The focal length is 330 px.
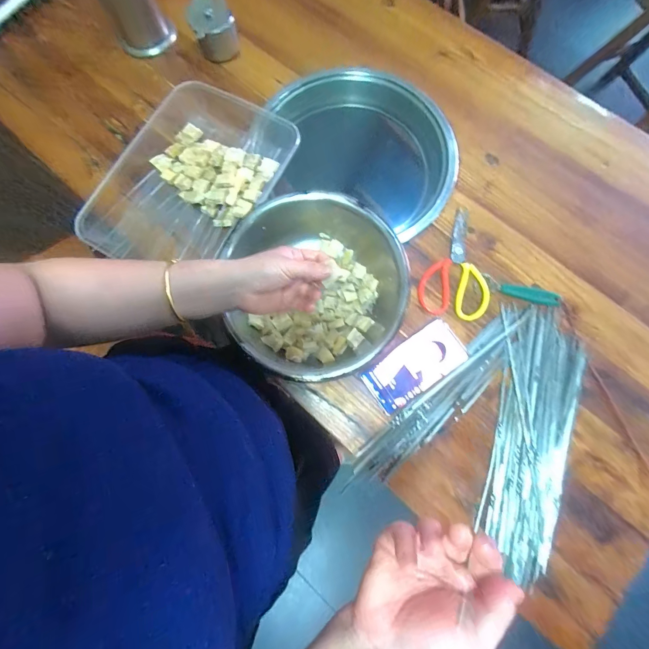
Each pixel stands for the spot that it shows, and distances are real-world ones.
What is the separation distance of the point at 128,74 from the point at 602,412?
3.521ft

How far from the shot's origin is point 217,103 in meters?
0.583

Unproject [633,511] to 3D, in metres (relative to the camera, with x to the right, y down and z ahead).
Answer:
(0.440, 0.264, 0.508)

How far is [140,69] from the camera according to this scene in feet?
2.064

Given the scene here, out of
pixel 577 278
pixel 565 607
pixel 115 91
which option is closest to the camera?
pixel 565 607

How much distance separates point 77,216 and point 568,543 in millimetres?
894

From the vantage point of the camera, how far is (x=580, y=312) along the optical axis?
1.840ft

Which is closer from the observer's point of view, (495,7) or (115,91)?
(115,91)

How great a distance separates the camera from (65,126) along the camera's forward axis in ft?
2.027

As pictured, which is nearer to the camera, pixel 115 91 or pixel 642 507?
pixel 642 507

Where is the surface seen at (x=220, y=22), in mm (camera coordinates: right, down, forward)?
(-199, -573, 579)

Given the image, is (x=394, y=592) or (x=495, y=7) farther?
(x=495, y=7)

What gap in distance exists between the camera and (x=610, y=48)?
47.06 inches

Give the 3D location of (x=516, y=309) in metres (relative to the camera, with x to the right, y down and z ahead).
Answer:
(0.315, -0.029, 0.555)

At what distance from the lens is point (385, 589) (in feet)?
0.885

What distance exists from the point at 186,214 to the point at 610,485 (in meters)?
0.787

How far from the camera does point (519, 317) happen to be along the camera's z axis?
55.3cm

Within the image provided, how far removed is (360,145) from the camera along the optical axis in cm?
78.6

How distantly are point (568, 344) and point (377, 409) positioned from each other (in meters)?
0.327

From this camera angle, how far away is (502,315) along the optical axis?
553mm

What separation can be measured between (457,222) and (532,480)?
0.420 metres

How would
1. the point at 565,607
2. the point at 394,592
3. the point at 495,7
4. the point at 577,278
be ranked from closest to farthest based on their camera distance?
the point at 394,592 → the point at 565,607 → the point at 577,278 → the point at 495,7

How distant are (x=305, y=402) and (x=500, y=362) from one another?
12.47 inches
